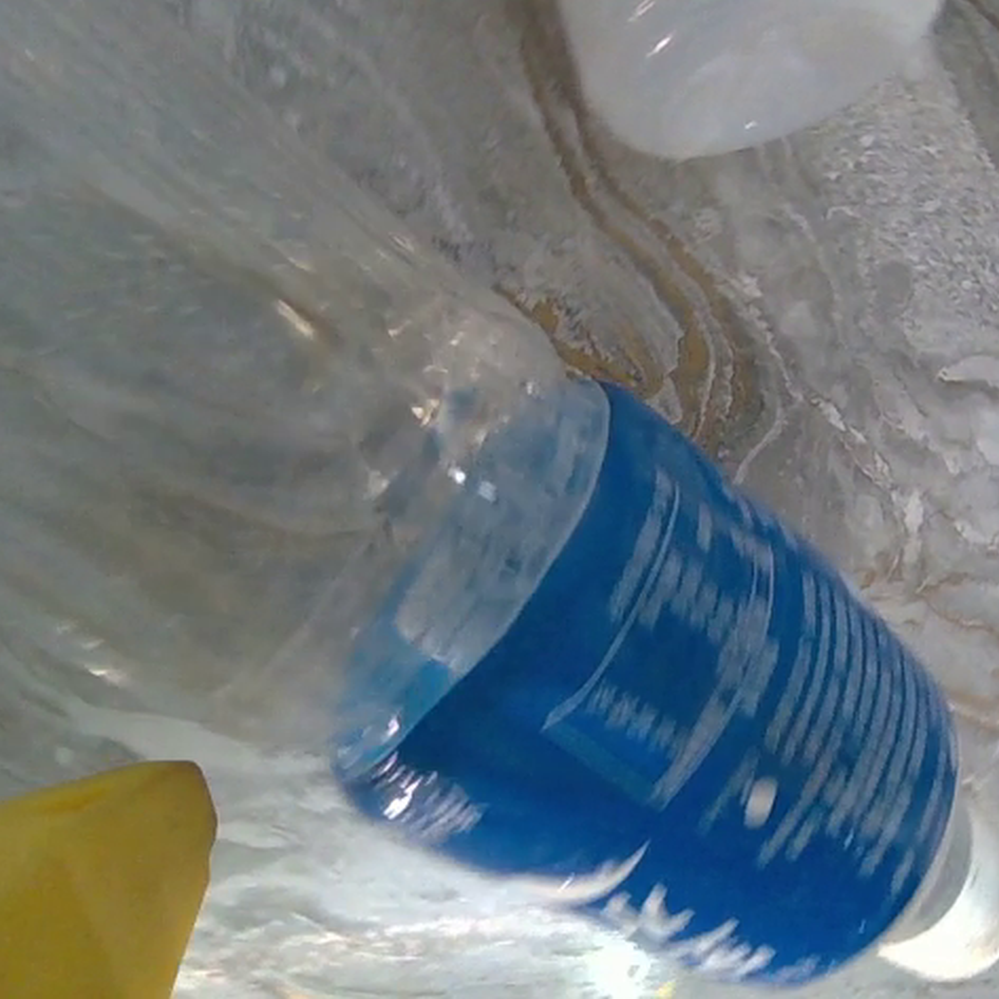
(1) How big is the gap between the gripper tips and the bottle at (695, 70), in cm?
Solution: 14.0 cm
